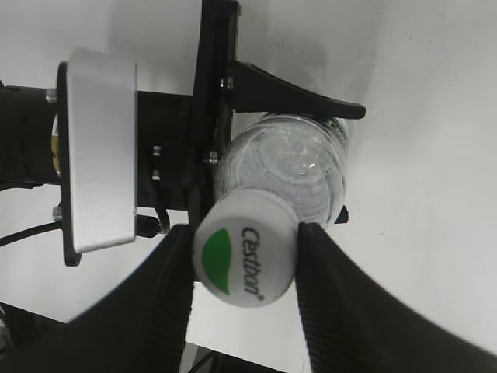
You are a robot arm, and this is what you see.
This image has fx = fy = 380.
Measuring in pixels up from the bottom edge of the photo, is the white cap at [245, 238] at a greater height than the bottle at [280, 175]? no
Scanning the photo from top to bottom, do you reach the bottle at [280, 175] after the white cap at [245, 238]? no
